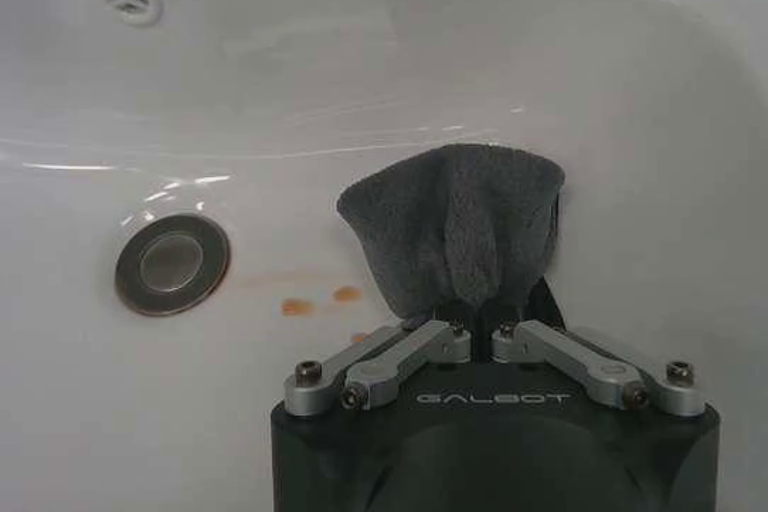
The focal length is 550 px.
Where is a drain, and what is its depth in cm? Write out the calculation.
Location: (172, 264)
Opposite edges: (118, 292), (226, 238)
Span in the image = sqrt((226 - 118)^2 + (292 - 238)^2) = 121 px
True span ≈ 6.2 cm
Depth = focal length * true span / span in the image = 550 * 6.2 / 121 = 28.2 cm
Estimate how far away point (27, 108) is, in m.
0.291
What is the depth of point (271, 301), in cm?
28.1
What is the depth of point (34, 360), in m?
0.275
